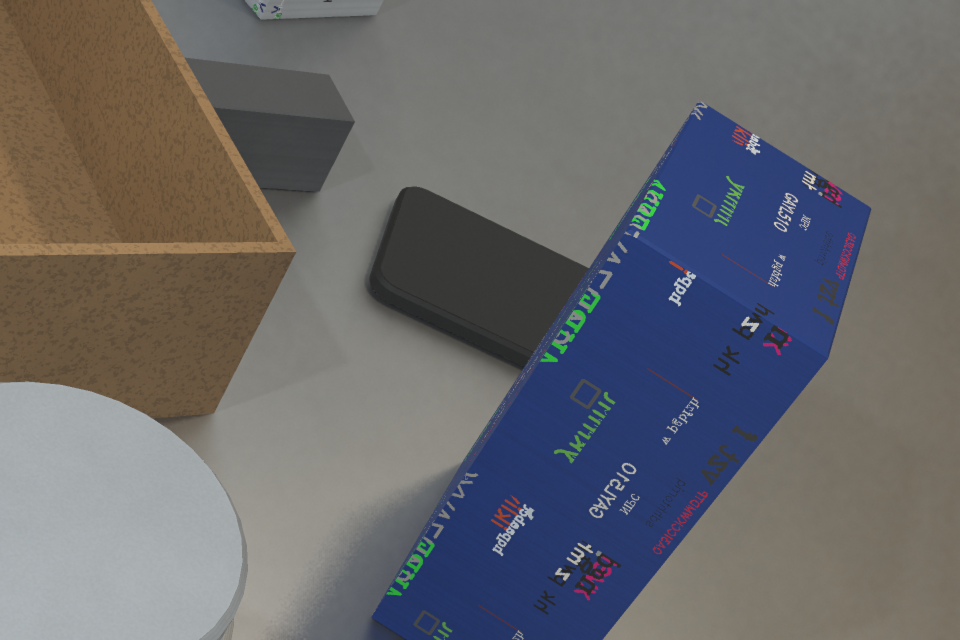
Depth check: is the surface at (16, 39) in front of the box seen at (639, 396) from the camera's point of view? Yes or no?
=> No.
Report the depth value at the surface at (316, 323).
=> 62.0 cm.
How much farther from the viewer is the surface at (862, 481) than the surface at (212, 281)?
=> 19.5 cm.
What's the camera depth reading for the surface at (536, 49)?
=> 85.6 cm or so.
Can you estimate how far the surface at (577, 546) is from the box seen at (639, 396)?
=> I get 5.7 cm.
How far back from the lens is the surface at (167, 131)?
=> 57.1 cm from the camera.
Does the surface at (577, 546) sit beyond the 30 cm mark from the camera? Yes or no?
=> Yes.
